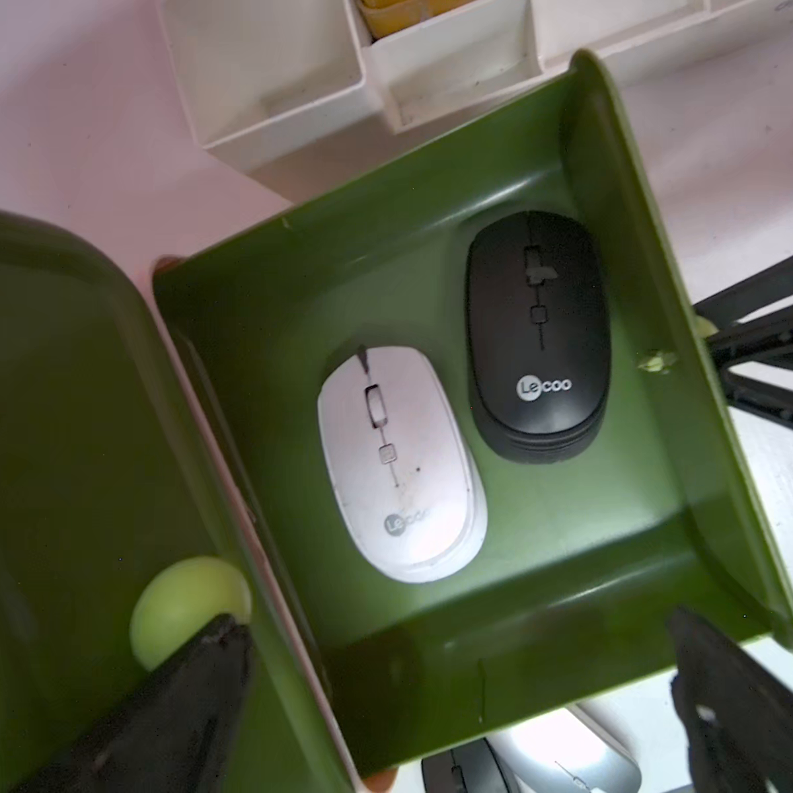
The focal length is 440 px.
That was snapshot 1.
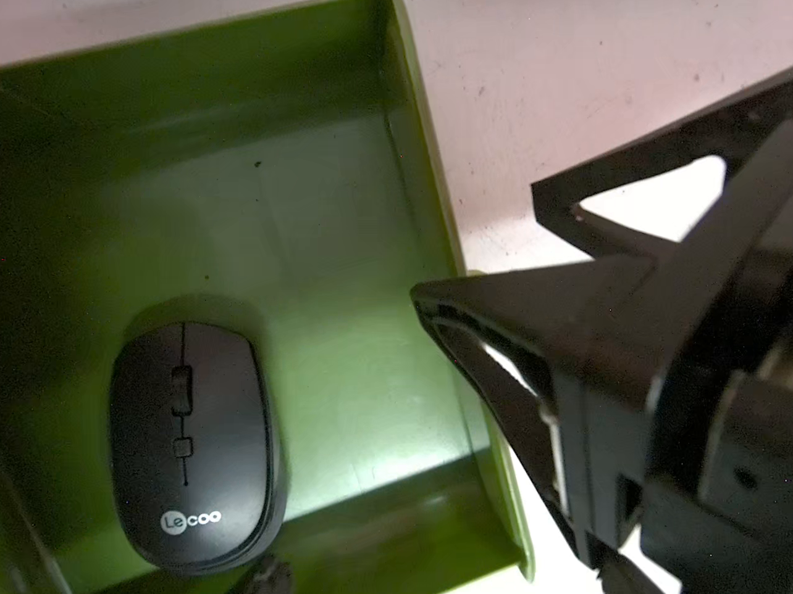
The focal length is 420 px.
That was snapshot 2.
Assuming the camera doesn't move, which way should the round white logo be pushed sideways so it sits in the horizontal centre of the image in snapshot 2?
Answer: right
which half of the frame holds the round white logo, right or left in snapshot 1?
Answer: right
